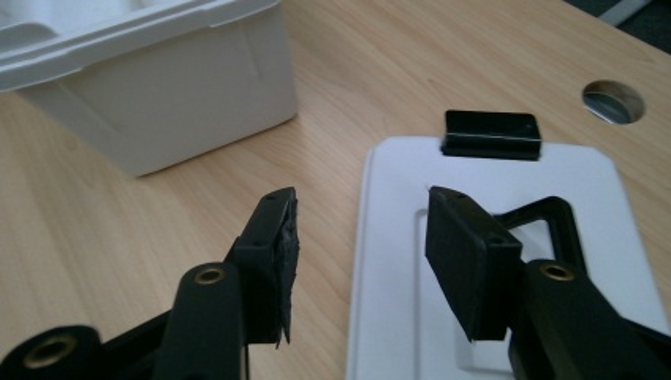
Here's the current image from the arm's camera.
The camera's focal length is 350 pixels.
How far does the spot at (x=396, y=363) lie from the point of view of this shot? Answer in a sentence.
Looking through the camera, the spot at (x=396, y=363) is about 19.3 centimeters away.

Does the gap between the lens and the spot at (x=89, y=197) exceed 15 centimeters?
yes

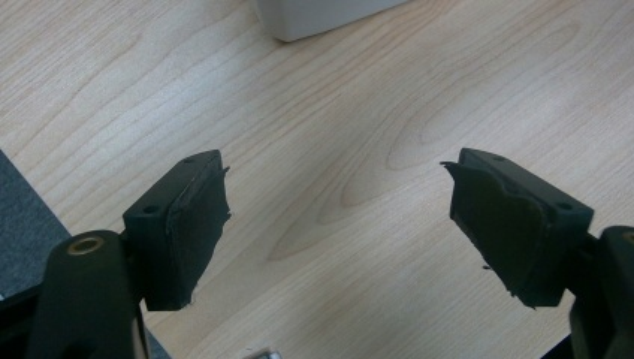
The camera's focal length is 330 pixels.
How far does the spot at (x=295, y=240) lie from the point of view of this shot? Answer in a sentence.
Looking through the camera, the spot at (x=295, y=240) is about 16.9 centimeters away.

Does the gap between the lens and the spot at (x=84, y=169) exceed 30 centimeters?
no

